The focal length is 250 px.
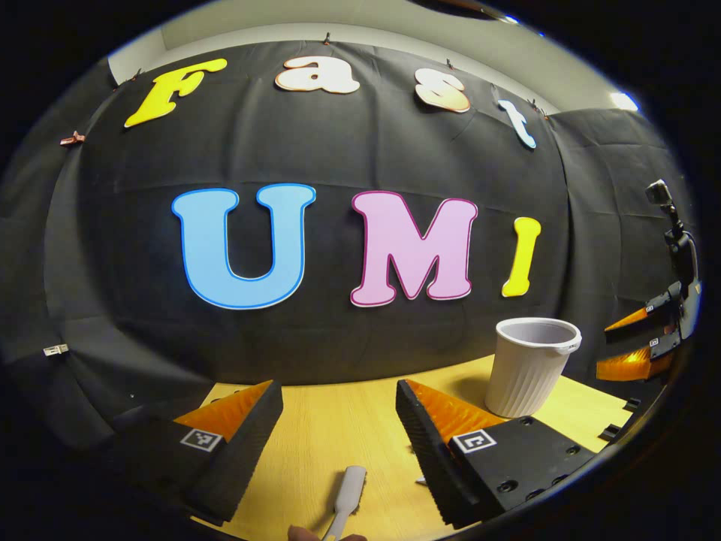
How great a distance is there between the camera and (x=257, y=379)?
526 millimetres

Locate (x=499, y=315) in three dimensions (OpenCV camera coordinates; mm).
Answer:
(430, 154, 641)

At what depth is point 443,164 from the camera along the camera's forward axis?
0.537m

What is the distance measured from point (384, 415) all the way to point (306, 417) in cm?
19.0

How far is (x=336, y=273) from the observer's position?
1.637 ft

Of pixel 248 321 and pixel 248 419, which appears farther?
pixel 248 321

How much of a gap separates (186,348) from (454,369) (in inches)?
30.60

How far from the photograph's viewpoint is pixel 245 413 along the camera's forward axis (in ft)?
0.289

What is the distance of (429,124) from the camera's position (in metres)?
0.528

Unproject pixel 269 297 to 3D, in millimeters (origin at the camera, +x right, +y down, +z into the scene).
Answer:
(-184, 62, 461)

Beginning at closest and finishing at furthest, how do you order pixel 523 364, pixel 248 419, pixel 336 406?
pixel 248 419 → pixel 523 364 → pixel 336 406

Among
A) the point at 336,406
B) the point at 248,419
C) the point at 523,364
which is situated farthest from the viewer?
the point at 336,406

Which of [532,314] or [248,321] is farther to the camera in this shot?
[532,314]

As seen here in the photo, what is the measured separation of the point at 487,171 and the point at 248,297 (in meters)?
0.722

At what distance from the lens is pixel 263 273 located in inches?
18.03

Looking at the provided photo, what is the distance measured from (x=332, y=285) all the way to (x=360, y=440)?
39.9 centimetres

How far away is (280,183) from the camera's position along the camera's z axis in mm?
451

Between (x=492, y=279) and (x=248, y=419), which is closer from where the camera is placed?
(x=248, y=419)

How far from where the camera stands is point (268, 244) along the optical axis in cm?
45.7

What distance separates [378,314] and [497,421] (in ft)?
1.533

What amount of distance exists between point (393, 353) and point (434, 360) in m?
0.147

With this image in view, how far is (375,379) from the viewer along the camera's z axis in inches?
24.07

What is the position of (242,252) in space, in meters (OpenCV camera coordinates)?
(-0.240, -0.042, 0.445)
